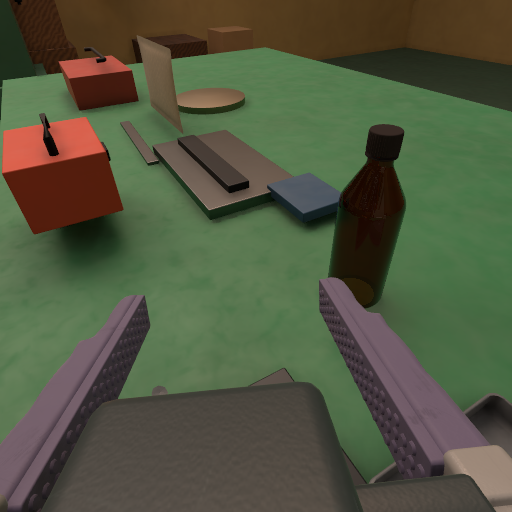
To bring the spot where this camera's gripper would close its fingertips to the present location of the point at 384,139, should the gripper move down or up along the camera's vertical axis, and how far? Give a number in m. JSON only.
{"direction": "up", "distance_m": 0.122}

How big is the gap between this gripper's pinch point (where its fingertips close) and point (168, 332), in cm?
25.1

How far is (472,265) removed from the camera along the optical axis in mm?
466

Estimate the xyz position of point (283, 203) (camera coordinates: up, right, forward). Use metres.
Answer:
(0.086, 0.045, 0.572)

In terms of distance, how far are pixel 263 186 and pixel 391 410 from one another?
54.6cm

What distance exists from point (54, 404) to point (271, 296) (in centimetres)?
34.6

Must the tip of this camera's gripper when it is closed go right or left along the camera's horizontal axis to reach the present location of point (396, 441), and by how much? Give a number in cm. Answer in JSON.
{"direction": "right", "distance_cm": 4.6}

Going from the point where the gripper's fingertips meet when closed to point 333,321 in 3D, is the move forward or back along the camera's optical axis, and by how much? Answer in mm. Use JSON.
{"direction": "back", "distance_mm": 24}

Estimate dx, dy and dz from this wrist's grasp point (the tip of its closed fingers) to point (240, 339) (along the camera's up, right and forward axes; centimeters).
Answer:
(-6.9, -0.7, 21.6)

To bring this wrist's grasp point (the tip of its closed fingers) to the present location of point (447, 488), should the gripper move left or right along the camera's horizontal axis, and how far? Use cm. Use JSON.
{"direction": "right", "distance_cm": 4.0}

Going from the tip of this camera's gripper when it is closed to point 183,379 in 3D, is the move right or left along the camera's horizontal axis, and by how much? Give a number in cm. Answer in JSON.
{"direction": "left", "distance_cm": 6.1}

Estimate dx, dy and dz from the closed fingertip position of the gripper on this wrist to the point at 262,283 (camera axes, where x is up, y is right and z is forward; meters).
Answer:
(-0.013, 0.019, 0.284)

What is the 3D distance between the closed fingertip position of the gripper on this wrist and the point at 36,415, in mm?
91

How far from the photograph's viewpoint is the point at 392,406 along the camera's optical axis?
89 millimetres

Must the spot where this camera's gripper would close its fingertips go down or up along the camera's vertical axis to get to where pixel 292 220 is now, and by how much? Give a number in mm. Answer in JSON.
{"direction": "up", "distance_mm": 79}

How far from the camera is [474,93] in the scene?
4049 millimetres

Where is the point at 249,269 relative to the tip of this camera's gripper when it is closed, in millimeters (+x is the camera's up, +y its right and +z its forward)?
(4, 2, 306)

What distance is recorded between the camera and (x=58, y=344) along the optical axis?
0.384 m

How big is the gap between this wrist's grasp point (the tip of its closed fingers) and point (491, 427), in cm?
27.9

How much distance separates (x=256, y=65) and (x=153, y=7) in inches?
149.76
